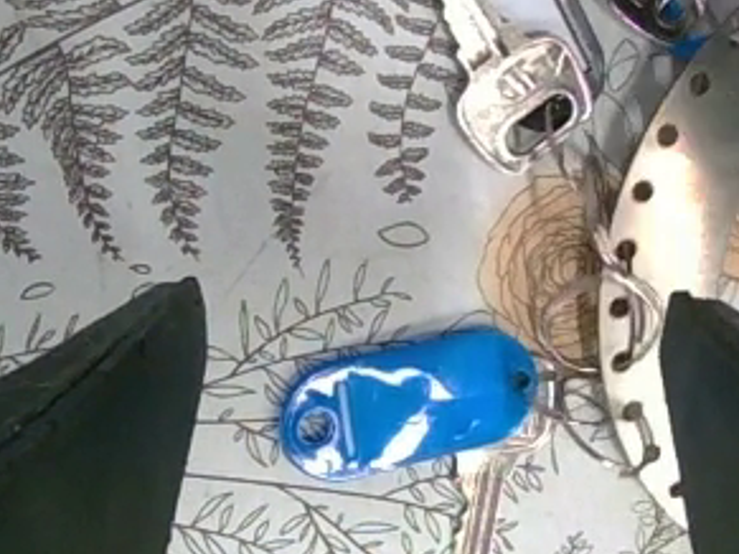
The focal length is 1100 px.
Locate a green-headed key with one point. I don't see any green-headed key in this image.
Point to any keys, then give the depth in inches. (496,49), 7.5 inches
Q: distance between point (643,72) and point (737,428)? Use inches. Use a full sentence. The direct distance between point (643,72) and point (737,428) works out to 4.2 inches.
